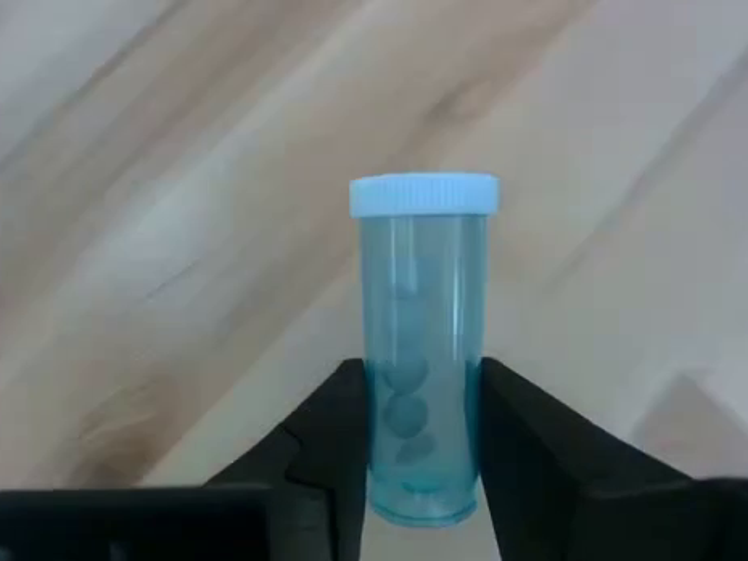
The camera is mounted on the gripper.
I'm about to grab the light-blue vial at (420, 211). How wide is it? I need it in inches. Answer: 0.8
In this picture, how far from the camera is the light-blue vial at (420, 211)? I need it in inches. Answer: 3.4
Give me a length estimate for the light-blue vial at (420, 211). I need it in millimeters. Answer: 61
